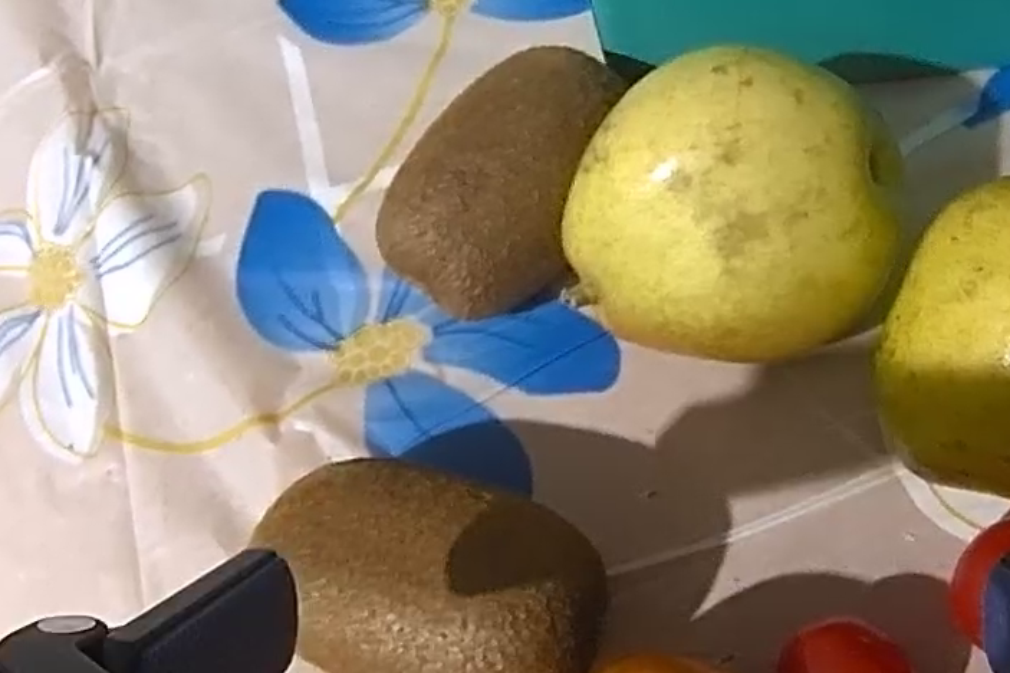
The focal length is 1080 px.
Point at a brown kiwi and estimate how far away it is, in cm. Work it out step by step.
Position in the image: (469, 223)
Opposite edges: (450, 313), (532, 48)
Size in pixels = sqrt((532 - 450)^2 + (313 - 48)^2) = 277 px
Actual size ≈ 6.1 cm
Depth = focal length * actual size / size in pixels = 1080 * 6.1 / 277 = 23.8 cm
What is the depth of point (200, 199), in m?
0.278
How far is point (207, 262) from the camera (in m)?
0.266
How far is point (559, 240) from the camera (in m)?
0.228
